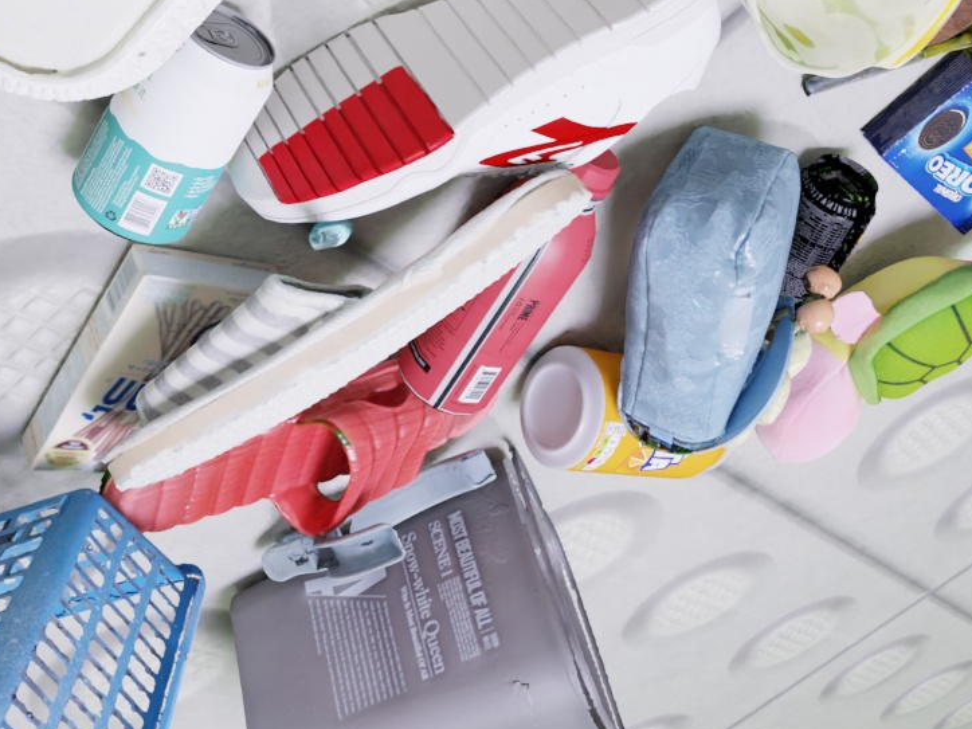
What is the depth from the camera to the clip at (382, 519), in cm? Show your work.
Opposite edges: (267, 578), (494, 469)
Actual span parallel to the image plane ≈ 16.4 cm
Span in the image = √((494 - 267)² + (578 - 469)²) = 252 px
Focal length ≈ 1230 px
Depth = focal length · actual span / span in the image = 1230 · 16.4 / 252 = 80.0 cm
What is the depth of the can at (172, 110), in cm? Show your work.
Opposite edges: (241, 13), (110, 231)
Actual span parallel to the image plane ≈ 10.9 cm
Span in the image = √((241 - 110)² + (231 - 13)²) = 254 px
Depth = focal length · actual span / span in the image = 1230 · 10.9 / 254 = 52.8 cm
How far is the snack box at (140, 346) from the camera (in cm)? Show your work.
Opposite edges: (226, 257), (34, 468)
Actual span parallel to the image plane ≈ 15.0 cm
Span in the image = √((226 - 34)² + (468 - 257)²) = 285 px
Depth = focal length · actual span / span in the image = 1230 · 15.0 / 285 = 64.7 cm
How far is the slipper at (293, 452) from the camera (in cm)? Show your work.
Opposite edges: (103, 495), (481, 415)
Actual span parallel to the image plane ≈ 22.6 cm
Span in the image = √((481 - 103)² + (495 - 415)²) = 386 px
Depth = focal length · actual span / span in the image = 1230 · 22.6 / 386 = 72.0 cm
